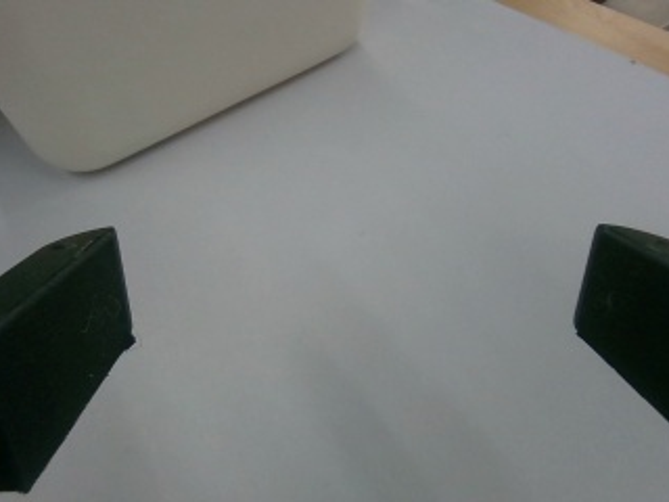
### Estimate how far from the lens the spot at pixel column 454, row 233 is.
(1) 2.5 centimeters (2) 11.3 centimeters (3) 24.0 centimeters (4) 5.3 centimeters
(3) 24.0 centimeters

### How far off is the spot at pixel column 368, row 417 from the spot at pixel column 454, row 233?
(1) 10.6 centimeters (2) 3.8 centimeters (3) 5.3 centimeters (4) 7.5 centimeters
(1) 10.6 centimeters

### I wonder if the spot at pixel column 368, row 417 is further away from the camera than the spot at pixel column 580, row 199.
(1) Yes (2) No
(2) No

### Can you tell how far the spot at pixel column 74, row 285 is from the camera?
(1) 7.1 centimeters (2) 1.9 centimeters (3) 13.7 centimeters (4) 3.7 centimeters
(1) 7.1 centimeters

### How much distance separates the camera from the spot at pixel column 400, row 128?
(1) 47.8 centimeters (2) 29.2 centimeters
(2) 29.2 centimeters

